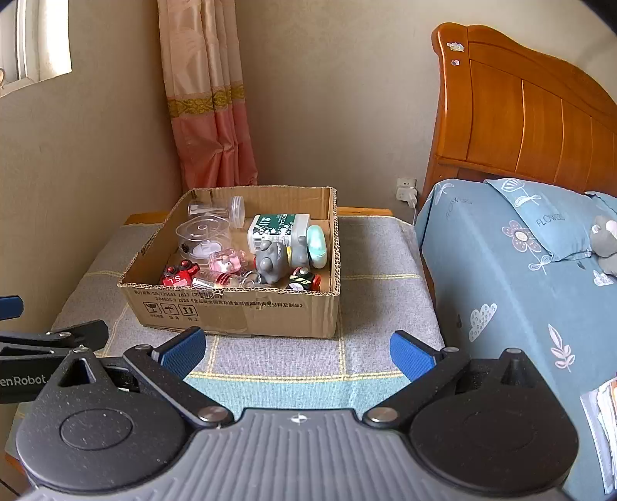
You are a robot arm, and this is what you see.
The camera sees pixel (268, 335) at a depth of 33 cm.
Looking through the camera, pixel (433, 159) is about 92 cm away.
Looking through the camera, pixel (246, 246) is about 44 cm away.
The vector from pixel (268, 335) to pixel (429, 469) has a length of 30 cm.
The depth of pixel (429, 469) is 4 cm.
